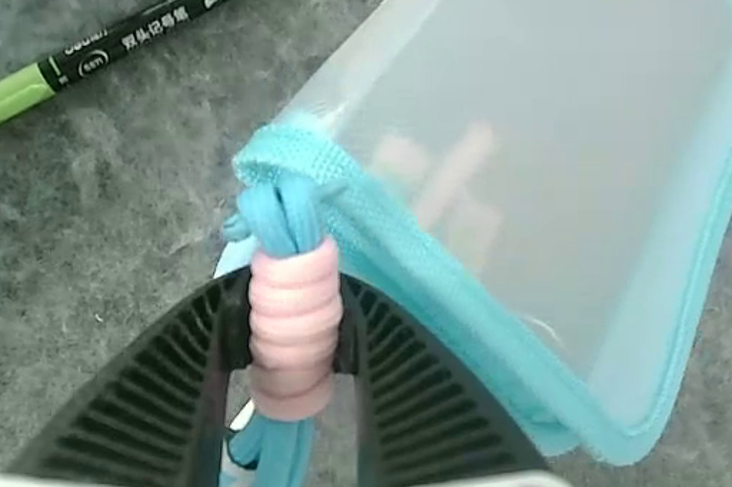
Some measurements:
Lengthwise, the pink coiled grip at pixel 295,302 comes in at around 0.032 meters.
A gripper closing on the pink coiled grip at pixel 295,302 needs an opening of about 0.016 meters.
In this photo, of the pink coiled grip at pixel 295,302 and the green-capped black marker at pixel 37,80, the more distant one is the green-capped black marker.
